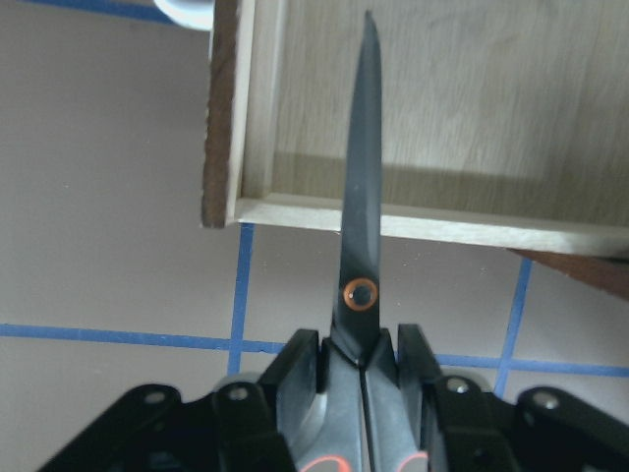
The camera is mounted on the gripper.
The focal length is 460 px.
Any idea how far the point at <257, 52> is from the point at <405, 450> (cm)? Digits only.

15.9

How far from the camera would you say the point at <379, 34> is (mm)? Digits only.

225

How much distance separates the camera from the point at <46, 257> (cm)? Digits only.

34.0

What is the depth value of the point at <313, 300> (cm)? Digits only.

37.1

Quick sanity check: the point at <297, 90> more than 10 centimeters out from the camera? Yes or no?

yes

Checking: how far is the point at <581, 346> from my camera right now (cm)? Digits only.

40.9

